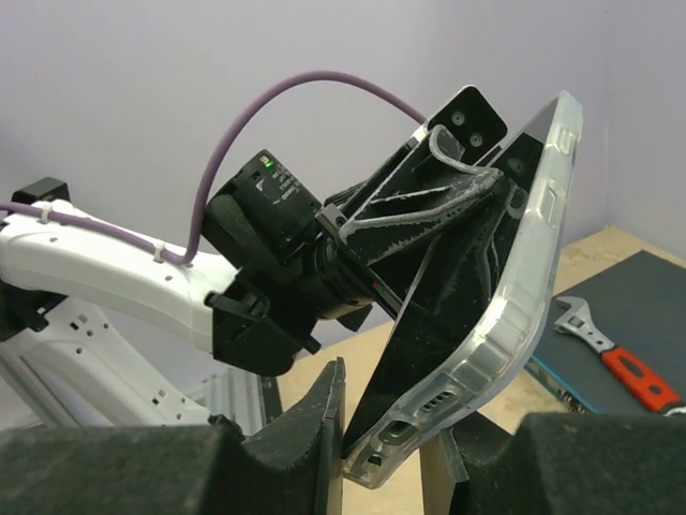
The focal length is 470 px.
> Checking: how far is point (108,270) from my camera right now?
roughly 35.8 centimetres
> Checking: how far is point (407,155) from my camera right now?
roughly 25.0 centimetres
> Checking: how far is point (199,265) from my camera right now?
roughly 35.8 centimetres
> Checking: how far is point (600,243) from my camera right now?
roughly 83.5 centimetres
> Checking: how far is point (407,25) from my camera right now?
roughly 66.7 centimetres
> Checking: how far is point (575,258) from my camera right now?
roughly 82.1 centimetres
